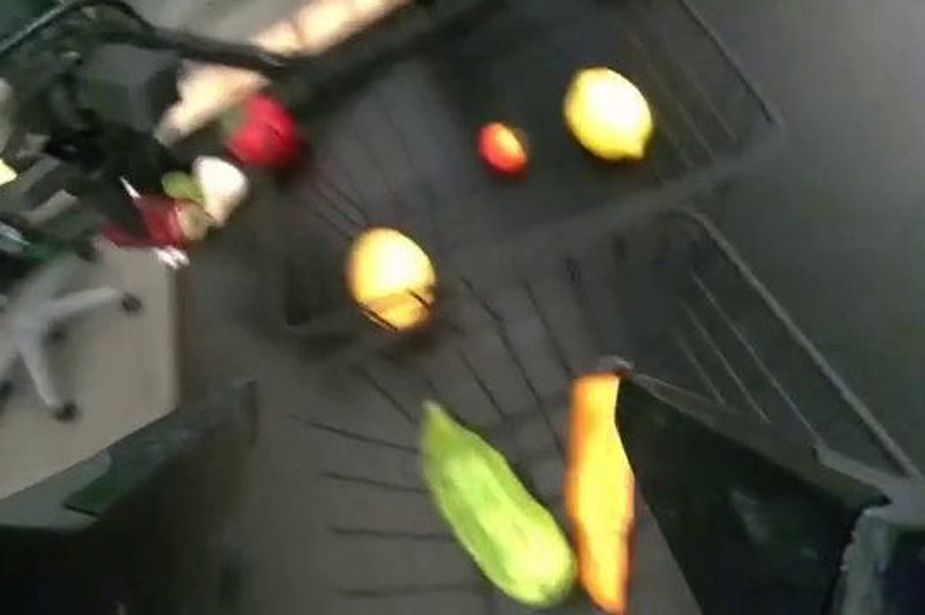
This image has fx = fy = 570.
Q: In terms of distance to the camera, which is greater: the green cucumber at x=506, y=529 or the lemon at x=605, y=108? Answer in a sentence.
A: Of the green cucumber at x=506, y=529 and the lemon at x=605, y=108, the one sitting further away is the lemon.
Q: Between the lemon at x=605, y=108 and the green cucumber at x=506, y=529, what's the distance? Answer in a sentence.
A: The distance of the lemon at x=605, y=108 from the green cucumber at x=506, y=529 is about 30.0 centimeters.
Q: How wide is the lemon at x=605, y=108 from the gripper's point of view? Answer in a sentence.
A: Edge to edge, the lemon at x=605, y=108 spans 6.8 centimeters.
